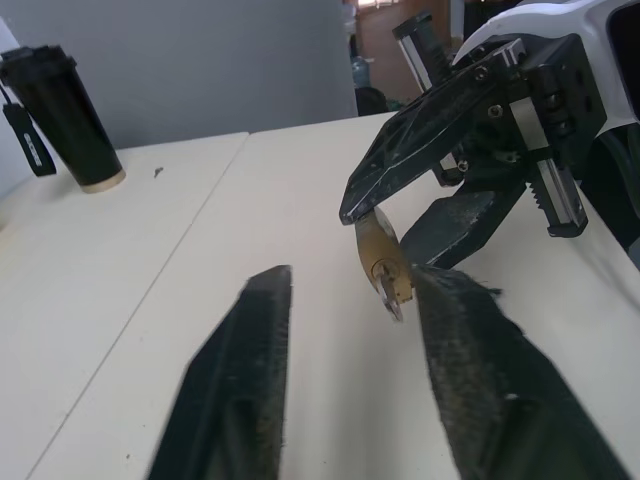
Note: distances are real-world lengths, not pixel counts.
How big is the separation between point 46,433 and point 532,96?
344mm

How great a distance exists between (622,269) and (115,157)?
66.4 centimetres

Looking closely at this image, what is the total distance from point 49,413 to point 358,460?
226 millimetres

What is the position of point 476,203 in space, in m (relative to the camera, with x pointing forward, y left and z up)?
(0.146, -0.058, 0.016)

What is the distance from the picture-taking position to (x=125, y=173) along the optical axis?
64.9 centimetres

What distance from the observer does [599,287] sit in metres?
0.276

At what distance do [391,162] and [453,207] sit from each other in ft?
0.151

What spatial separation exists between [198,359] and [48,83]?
2.025 ft

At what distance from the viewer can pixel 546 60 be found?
12.8 cm

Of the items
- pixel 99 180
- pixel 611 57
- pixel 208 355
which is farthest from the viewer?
pixel 99 180

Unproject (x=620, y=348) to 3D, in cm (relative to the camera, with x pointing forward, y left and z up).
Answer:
(23.9, -18.4, -6.2)

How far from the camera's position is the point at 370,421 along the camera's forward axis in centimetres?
23.0

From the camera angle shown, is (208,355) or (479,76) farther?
(479,76)

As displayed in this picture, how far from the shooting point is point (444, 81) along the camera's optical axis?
14.3 centimetres

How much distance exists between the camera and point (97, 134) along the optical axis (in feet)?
1.958

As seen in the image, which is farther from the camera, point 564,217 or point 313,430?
point 313,430

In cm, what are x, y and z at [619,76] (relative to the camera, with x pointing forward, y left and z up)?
(13.5, -10.4, 5.9)

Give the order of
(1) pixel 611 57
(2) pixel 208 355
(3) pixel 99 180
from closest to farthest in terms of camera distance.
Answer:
(2) pixel 208 355, (1) pixel 611 57, (3) pixel 99 180

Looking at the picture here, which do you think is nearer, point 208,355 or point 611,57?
point 208,355

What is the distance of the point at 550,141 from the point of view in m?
0.138

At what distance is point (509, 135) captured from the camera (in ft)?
0.470

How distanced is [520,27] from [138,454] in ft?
0.991

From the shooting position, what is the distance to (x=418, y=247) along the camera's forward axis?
14.0 cm
